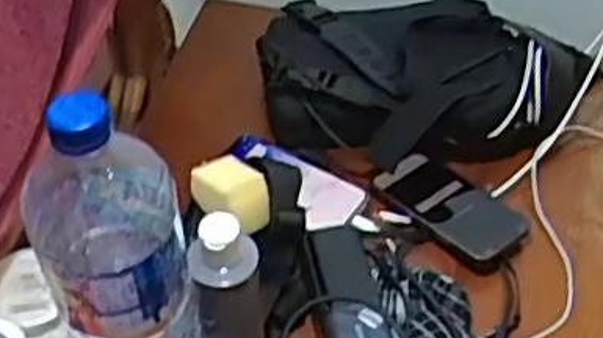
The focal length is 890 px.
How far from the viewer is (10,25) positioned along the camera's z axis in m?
0.639

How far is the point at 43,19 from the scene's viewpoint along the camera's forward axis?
0.672 metres

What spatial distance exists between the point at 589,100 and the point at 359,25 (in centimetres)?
25.5

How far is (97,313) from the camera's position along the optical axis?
1.715 ft

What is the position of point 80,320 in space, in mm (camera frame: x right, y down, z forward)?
(-129, 89, 528)

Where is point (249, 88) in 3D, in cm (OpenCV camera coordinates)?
(-5.8, -9.1, 101.5)

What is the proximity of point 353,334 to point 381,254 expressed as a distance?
12.7cm

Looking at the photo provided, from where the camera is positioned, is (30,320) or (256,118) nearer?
(30,320)

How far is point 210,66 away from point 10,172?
0.402 meters

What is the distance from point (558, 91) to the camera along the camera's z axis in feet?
2.851

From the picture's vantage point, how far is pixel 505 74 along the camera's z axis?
0.860m

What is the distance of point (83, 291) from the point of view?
512 mm

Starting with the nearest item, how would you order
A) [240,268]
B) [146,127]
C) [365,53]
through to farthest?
[240,268]
[365,53]
[146,127]

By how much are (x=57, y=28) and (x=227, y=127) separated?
345 mm

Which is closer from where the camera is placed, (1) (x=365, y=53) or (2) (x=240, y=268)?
(2) (x=240, y=268)

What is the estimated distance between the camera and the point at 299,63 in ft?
2.792

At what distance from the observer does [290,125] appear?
0.878 meters

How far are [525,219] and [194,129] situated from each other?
39.2cm

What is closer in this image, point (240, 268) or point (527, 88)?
point (240, 268)

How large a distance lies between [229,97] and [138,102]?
0.104 m

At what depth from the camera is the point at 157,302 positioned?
0.533 m

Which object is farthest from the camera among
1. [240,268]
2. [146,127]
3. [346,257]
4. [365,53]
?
[146,127]

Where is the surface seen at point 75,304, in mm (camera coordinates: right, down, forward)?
(-130, 78, 519)
